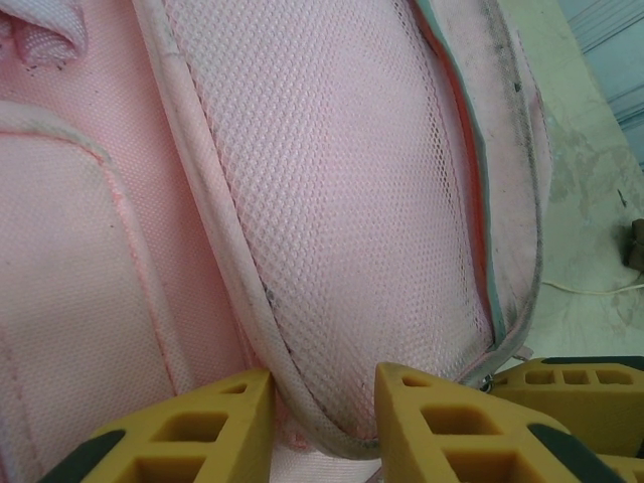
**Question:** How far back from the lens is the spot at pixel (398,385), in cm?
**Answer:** I'd say 7.8 cm.

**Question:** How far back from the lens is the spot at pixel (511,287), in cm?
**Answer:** I'd say 14.8 cm.

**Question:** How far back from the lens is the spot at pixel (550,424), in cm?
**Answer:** I'd say 6.4 cm.

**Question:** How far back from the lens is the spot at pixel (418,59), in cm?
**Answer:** I'd say 13.6 cm.

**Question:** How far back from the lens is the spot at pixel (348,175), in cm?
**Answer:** I'd say 10.5 cm.

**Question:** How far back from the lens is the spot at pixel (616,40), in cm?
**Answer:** I'd say 49.0 cm.

